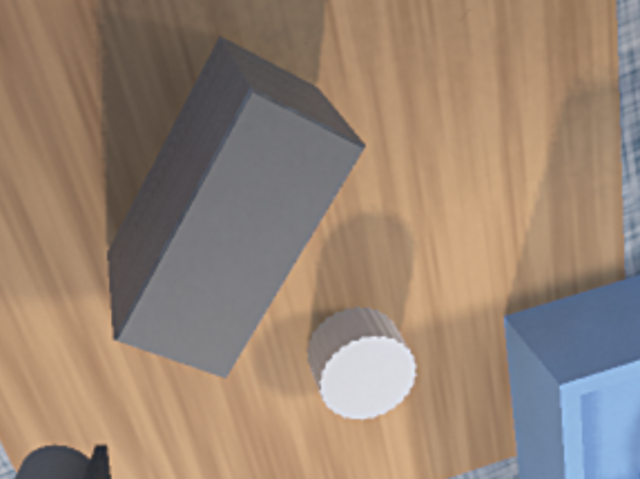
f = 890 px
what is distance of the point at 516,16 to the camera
25.6 centimetres
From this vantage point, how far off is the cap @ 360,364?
27.4 centimetres
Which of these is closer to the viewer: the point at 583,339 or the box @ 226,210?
the box @ 226,210
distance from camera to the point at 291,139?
20.2 centimetres
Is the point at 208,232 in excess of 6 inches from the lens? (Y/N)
Y
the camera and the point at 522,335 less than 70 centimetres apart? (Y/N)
Y
